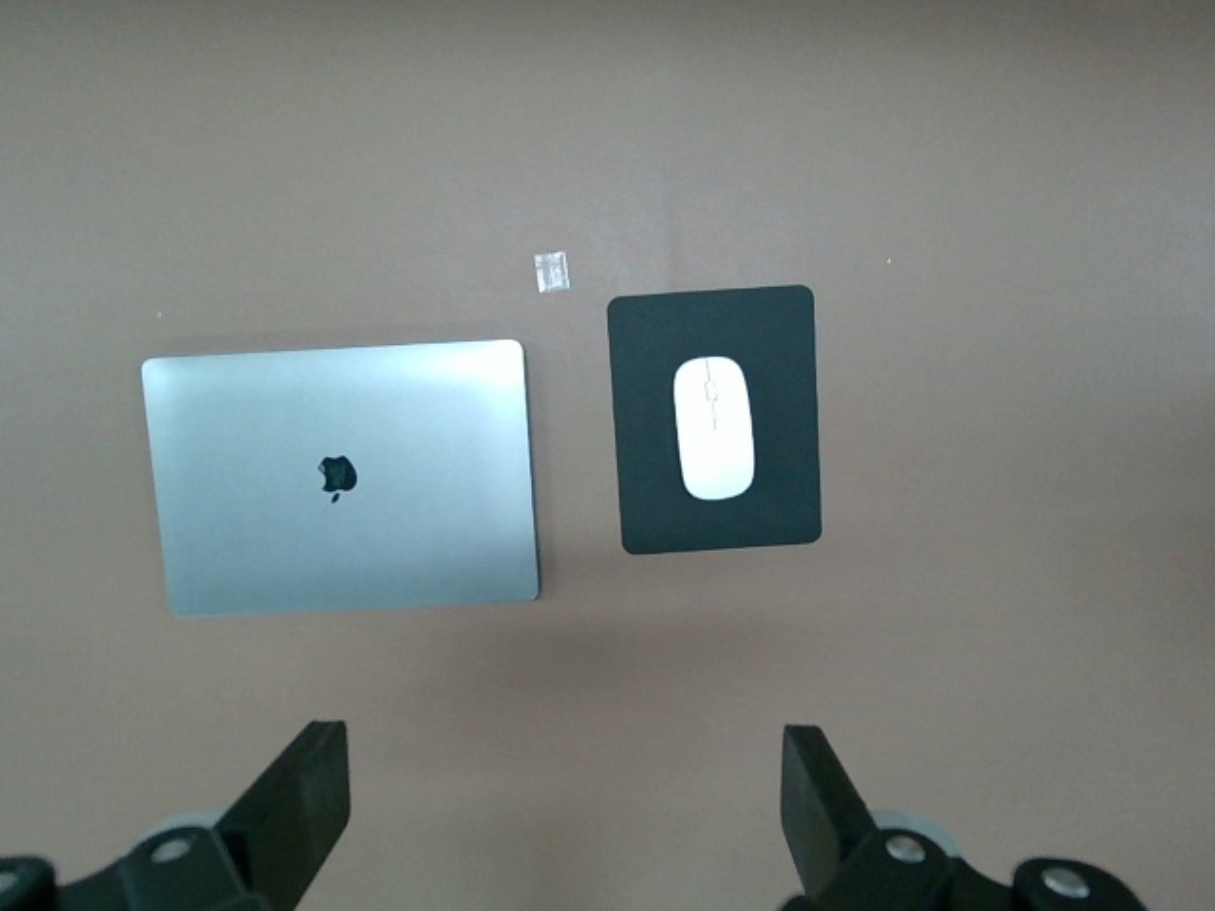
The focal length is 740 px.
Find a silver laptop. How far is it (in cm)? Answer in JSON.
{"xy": [348, 479], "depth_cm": 59.1}
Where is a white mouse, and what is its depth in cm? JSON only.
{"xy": [710, 384], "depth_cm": 57.6}
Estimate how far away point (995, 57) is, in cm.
56.0
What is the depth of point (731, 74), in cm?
56.2
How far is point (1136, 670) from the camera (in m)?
0.612
